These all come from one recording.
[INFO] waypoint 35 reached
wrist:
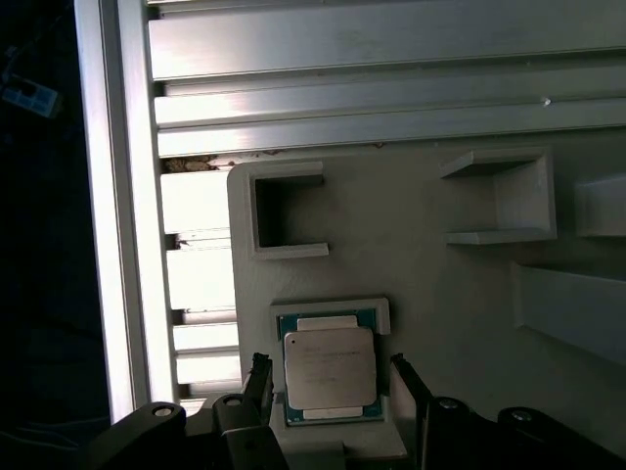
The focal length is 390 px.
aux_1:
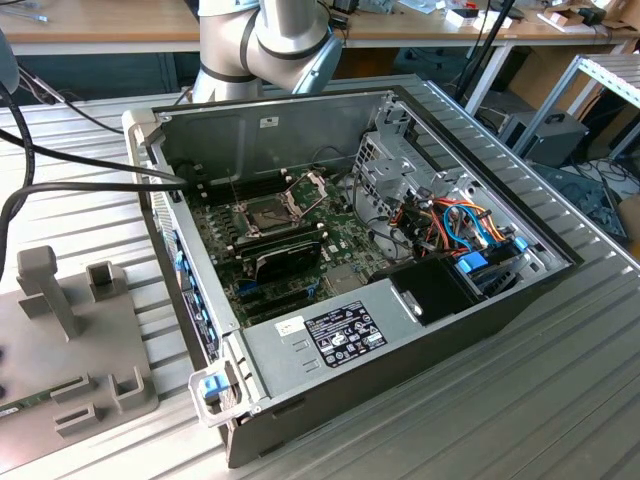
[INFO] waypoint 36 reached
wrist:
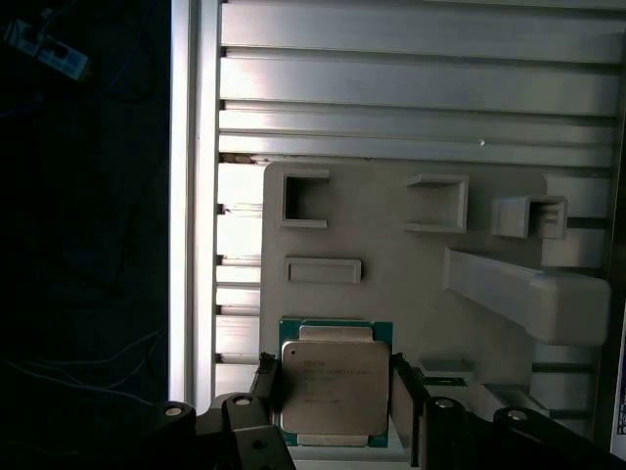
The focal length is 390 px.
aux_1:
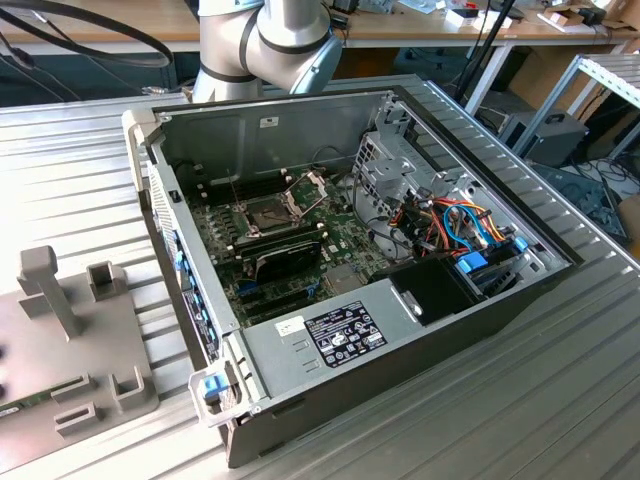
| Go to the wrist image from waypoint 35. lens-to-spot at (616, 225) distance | 6.9 inches |
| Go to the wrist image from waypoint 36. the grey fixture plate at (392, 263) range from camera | 11.8 inches |
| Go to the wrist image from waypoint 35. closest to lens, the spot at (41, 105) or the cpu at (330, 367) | the cpu at (330, 367) |
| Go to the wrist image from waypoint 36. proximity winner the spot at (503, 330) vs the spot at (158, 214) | the spot at (503, 330) |
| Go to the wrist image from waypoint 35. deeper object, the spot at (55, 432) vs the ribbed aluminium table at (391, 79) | the spot at (55, 432) |
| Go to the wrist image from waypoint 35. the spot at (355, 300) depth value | 7.4 inches |
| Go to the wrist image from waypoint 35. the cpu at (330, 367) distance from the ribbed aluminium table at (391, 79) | 5.9 inches |
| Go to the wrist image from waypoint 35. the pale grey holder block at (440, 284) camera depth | 7.8 inches |
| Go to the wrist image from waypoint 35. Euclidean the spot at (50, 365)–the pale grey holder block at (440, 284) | 46.9 inches |
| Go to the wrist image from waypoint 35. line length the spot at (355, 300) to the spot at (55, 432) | 48.6 inches |
